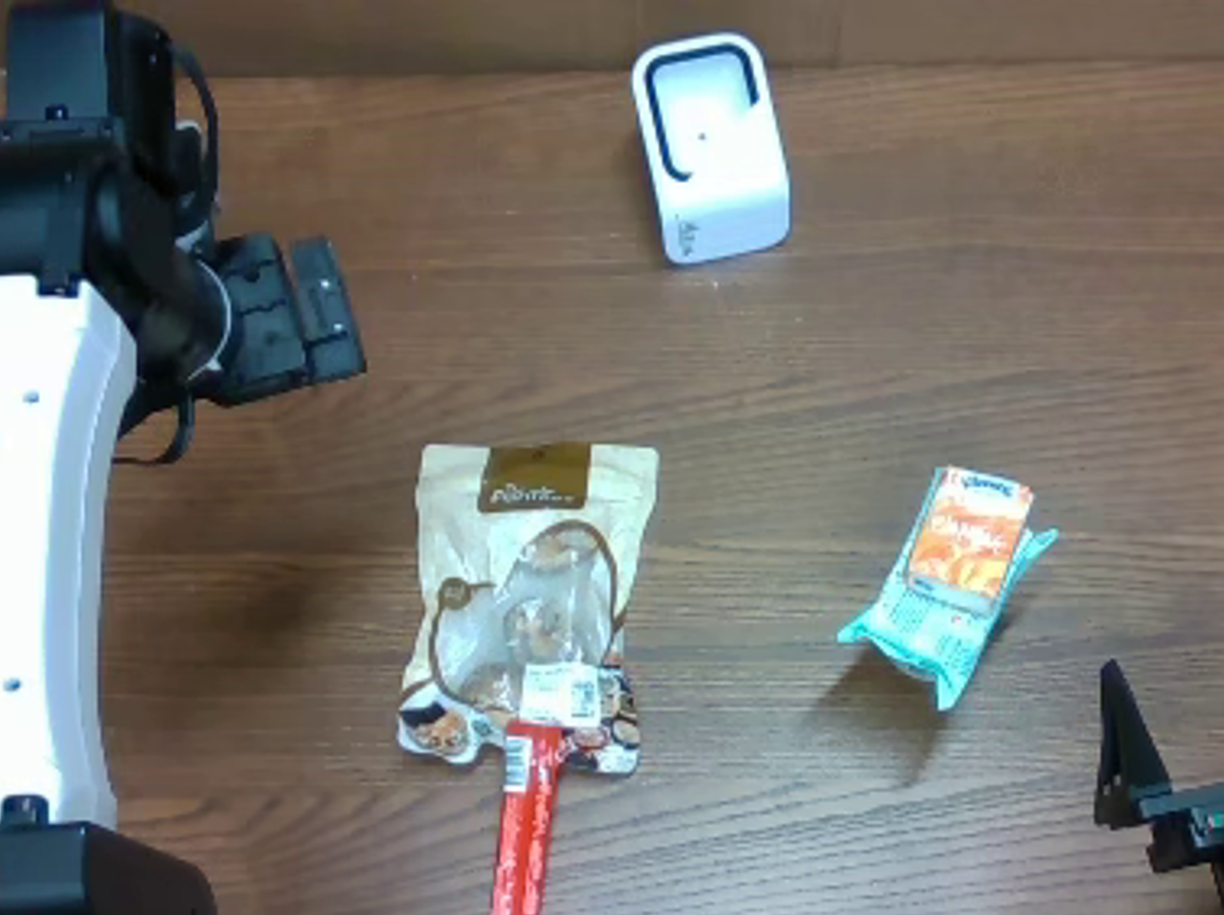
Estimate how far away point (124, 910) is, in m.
0.44
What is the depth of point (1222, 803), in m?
0.69
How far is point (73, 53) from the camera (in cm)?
54.6
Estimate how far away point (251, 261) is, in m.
0.67
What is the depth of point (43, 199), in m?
0.48
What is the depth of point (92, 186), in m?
0.49
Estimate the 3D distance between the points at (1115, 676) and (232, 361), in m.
0.45
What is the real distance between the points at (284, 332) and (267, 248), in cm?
3.9
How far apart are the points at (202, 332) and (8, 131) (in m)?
0.11
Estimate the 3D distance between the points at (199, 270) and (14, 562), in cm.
21.2
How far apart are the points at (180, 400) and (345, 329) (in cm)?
8.1
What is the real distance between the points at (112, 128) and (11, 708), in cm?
23.5
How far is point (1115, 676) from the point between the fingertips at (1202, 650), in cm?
5.2
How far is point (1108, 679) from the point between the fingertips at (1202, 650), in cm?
5.3
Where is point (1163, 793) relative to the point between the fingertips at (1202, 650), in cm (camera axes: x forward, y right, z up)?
-6.1, -3.8, -6.3
